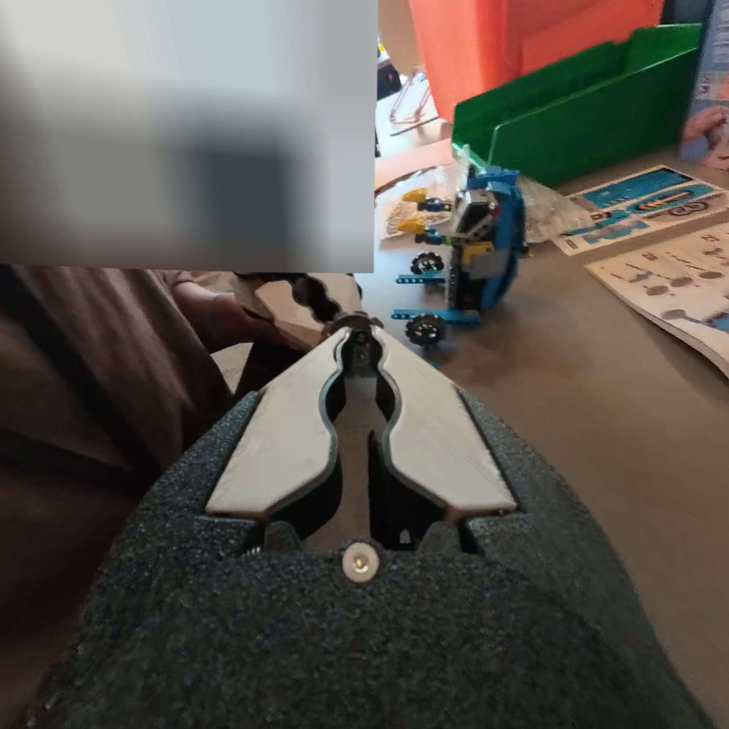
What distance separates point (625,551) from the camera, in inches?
About 7 in.
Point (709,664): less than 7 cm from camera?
No.
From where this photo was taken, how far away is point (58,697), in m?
Maybe 0.04 m.
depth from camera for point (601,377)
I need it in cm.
I'd say 24 cm.
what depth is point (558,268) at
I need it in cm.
33 cm.
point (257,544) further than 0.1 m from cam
No.
